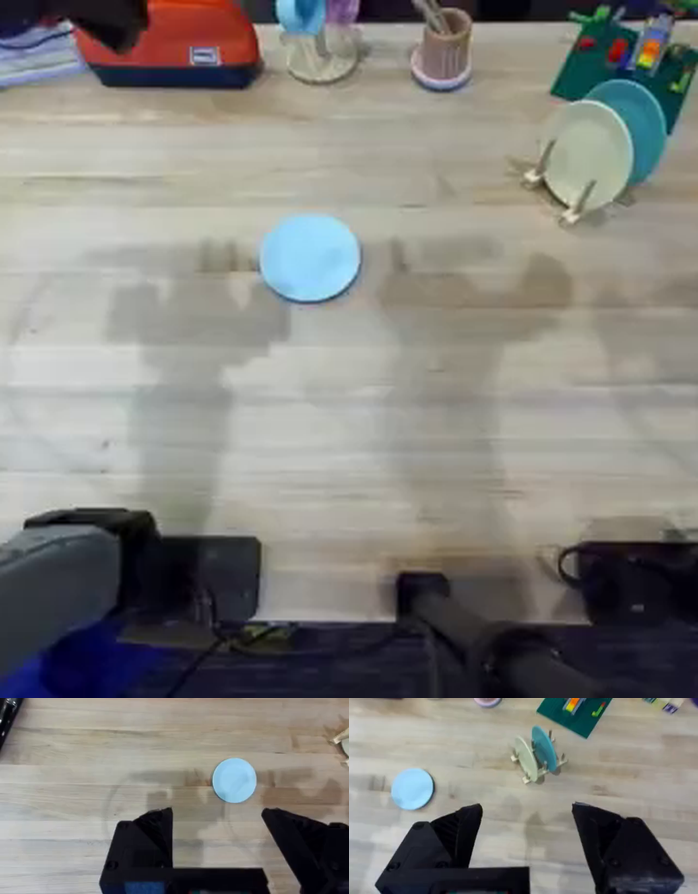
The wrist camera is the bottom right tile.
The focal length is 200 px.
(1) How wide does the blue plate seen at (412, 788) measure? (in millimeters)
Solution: 124 millimeters
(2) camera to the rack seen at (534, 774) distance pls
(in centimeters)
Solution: 45 centimeters
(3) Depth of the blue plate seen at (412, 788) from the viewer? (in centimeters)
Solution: 54 centimeters
